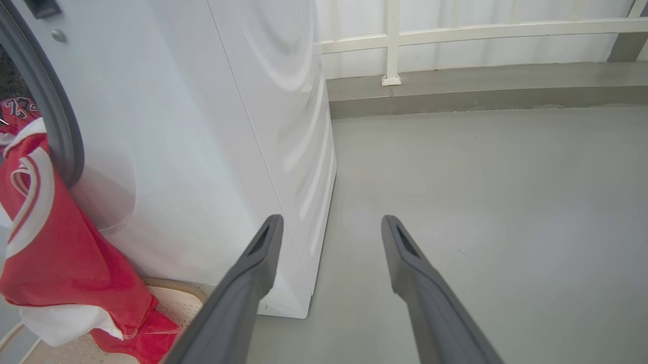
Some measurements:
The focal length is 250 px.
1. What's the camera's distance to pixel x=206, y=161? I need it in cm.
20.4
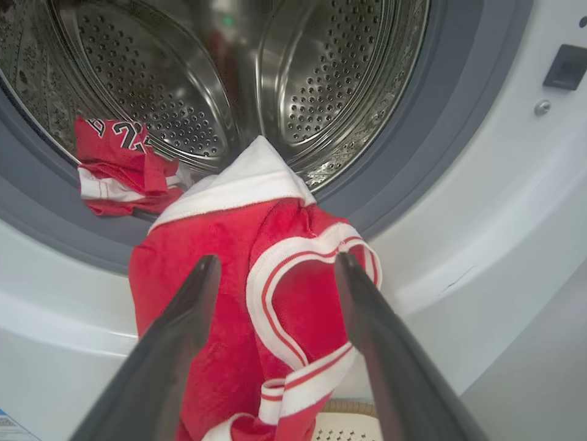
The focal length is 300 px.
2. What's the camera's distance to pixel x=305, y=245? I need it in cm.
19.1
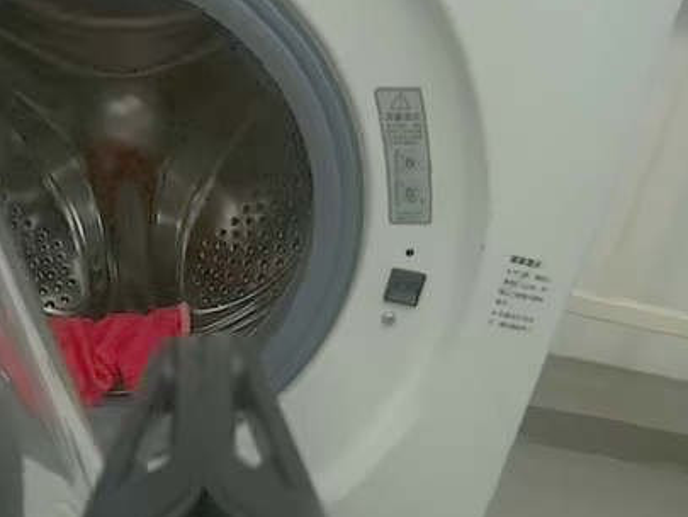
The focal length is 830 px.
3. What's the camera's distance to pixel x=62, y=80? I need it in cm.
79.8
